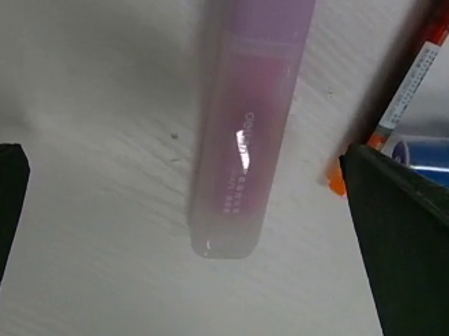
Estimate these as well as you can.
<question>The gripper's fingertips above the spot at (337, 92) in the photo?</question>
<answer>No</answer>
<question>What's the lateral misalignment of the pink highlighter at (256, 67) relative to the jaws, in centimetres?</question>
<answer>Right by 2.0 centimetres</answer>
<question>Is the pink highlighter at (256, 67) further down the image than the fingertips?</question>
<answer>No</answer>
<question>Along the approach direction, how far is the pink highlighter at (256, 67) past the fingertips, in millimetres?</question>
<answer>17 millimetres</answer>
